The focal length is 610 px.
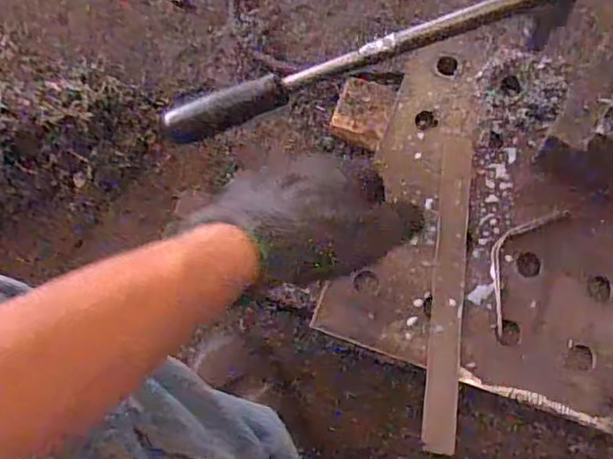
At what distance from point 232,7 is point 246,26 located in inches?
1.41

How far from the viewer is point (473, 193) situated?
0.63 m

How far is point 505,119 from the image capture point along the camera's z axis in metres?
0.64

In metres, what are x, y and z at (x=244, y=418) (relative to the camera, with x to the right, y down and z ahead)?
(-0.046, 0.147, 0.483)

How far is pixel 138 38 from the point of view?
806 millimetres

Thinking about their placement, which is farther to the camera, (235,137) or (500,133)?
(235,137)

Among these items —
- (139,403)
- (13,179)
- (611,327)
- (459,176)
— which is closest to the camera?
(139,403)

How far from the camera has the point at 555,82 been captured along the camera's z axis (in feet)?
2.10

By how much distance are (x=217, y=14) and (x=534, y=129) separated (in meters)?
0.44

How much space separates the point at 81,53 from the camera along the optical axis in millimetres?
791

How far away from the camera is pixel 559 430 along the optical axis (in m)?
0.56

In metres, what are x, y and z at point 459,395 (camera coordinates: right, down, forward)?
(0.149, 0.160, 0.576)

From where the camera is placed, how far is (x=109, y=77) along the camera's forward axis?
76.1cm

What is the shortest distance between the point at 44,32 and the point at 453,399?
68.1 cm

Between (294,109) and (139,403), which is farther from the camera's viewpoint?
(294,109)

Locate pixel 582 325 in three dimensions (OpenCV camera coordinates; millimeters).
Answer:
(274, 95, 580)

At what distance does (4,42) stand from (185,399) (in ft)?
1.97

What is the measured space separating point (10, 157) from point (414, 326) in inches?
19.93

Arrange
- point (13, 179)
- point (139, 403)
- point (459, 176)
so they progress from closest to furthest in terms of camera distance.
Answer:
point (139, 403) → point (459, 176) → point (13, 179)

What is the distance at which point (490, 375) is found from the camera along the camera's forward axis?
577 mm

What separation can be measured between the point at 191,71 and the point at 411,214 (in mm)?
356

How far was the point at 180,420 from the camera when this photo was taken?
1.358 ft

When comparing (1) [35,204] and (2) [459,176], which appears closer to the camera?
(2) [459,176]
